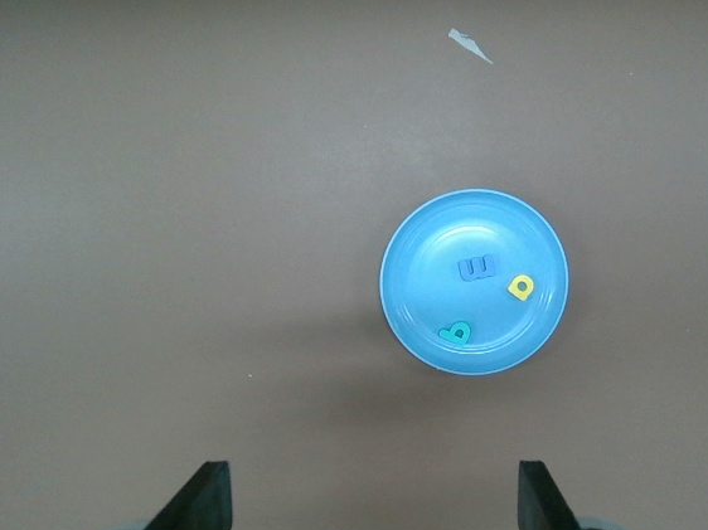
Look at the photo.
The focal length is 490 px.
gripper axis vs the blue plate seen at <428, 244>: inside 0.05 m?

no

Distance the end effector must still advance to draw level with the blue plate seen at <428, 244>? Tell me briefly.

0.368 m or so.

